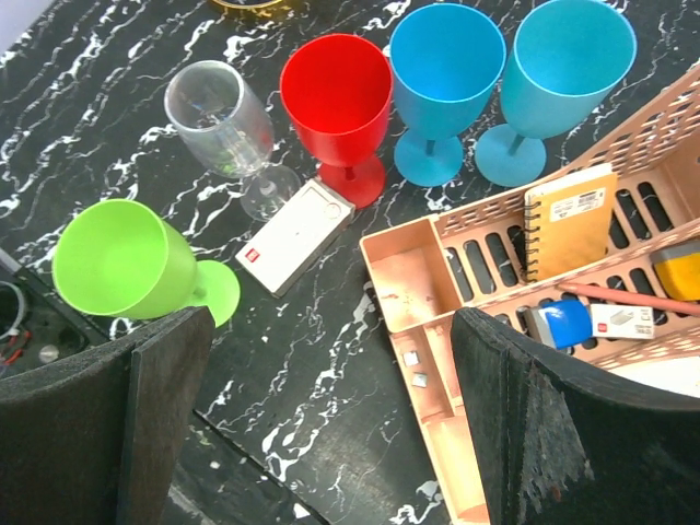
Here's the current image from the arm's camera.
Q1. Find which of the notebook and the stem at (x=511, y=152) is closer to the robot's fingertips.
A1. The notebook

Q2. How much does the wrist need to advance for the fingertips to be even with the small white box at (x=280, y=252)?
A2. 0.199 m

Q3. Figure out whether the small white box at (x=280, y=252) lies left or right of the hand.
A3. Left

